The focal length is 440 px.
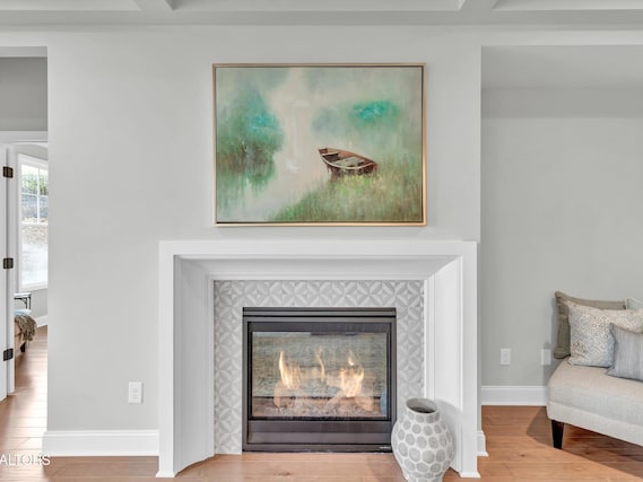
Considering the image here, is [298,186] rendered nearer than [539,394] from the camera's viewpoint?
Yes

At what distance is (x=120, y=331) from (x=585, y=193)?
3.22 m

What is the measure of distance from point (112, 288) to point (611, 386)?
2752 millimetres

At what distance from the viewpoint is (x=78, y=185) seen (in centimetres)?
242

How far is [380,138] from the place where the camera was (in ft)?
7.95

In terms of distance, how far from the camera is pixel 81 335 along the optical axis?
243 centimetres

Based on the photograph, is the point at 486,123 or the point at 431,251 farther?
the point at 486,123

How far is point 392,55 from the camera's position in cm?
244

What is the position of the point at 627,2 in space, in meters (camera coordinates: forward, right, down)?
(2.28, 1.54, -1.20)

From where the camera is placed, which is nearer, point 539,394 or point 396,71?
point 396,71

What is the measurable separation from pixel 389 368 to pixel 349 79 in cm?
163

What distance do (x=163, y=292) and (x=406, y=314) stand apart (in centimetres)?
134

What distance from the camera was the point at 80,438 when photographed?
7.95ft

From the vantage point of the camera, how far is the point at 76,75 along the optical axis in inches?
94.7

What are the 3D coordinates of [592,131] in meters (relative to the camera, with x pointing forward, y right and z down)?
(3.21, 1.93, -0.78)

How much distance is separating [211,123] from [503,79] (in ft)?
6.37

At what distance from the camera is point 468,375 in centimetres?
233

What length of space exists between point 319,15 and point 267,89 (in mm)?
463

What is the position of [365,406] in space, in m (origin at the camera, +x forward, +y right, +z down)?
(2.57, 0.25, 0.96)

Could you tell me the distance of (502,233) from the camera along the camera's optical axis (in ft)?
10.6

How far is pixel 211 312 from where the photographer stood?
248cm
